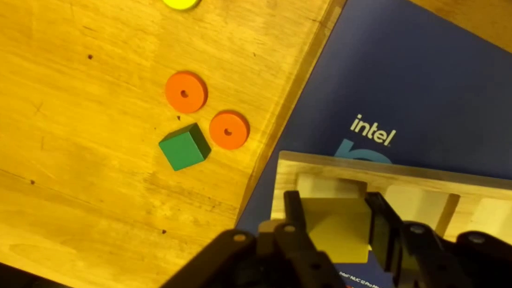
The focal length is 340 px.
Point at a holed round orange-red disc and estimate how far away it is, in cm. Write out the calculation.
Location: (185, 85)
Endpoints: (172, 106), (200, 77)
Apparent size = sqrt((200 - 172)^2 + (106 - 77)^2) = 40 px
Actual size: about 3.8 cm
Distance = focal length * actual size / apparent size = 340 * 3.8 / 40 = 32.3 cm
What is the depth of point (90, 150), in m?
0.35
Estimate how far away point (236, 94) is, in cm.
30.8
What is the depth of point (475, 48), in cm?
16.2
